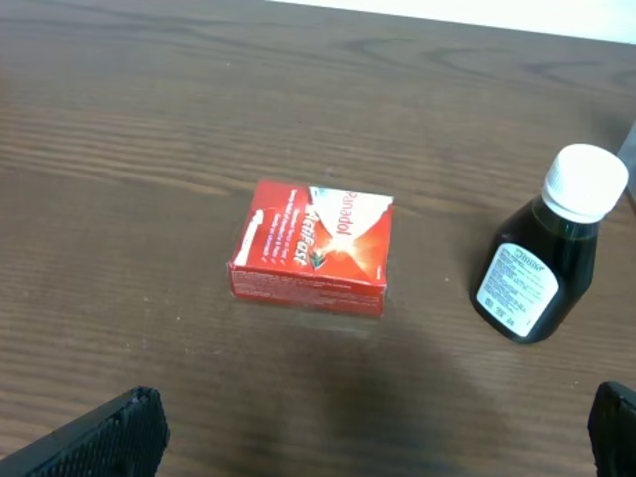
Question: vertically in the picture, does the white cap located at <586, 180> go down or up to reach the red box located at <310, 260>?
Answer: Down

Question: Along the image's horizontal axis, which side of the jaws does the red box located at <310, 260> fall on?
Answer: Left

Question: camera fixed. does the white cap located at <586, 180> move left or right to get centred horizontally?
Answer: Left

